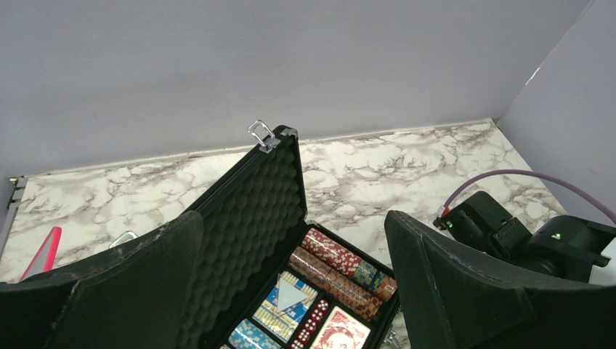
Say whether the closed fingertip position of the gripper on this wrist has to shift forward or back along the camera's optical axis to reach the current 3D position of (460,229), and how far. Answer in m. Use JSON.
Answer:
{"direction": "forward", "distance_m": 0.246}

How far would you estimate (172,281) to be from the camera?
11.3 centimetres

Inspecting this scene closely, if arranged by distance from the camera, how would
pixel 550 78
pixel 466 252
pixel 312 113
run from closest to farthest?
pixel 466 252 → pixel 312 113 → pixel 550 78

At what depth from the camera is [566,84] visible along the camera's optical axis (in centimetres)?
70.8

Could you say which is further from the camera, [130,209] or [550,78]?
[550,78]

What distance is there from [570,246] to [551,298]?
334 millimetres

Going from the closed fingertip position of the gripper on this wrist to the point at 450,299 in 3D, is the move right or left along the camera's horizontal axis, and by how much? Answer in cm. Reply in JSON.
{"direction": "right", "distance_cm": 4.5}

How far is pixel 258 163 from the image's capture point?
0.40m

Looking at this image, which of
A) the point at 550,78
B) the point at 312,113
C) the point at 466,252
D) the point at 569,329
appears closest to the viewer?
the point at 569,329

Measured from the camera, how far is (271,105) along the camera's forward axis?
646 mm

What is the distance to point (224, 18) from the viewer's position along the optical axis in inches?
19.16

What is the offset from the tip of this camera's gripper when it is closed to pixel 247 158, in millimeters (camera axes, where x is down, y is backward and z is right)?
(-43, -248, -73)

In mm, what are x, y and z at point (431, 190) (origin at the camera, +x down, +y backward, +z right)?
(28, -698, 269)

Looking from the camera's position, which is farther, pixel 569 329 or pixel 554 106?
pixel 554 106

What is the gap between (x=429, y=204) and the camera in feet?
2.21

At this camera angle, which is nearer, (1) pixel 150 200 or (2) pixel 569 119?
(1) pixel 150 200

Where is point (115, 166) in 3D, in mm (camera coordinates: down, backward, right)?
(-23, -651, -407)

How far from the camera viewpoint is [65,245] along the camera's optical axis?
21.34 inches

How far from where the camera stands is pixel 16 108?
0.52 meters

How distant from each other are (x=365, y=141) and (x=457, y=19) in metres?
0.31

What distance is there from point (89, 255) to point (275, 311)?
13.32 inches

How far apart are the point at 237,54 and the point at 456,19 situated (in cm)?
41.7

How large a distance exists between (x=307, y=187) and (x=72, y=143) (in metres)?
0.47

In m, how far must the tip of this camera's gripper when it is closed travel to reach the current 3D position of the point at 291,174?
0.34

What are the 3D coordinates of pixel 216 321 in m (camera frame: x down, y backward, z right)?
(0.209, -0.458, -0.138)

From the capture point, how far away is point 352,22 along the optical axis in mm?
546

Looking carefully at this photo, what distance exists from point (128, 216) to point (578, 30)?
3.277ft
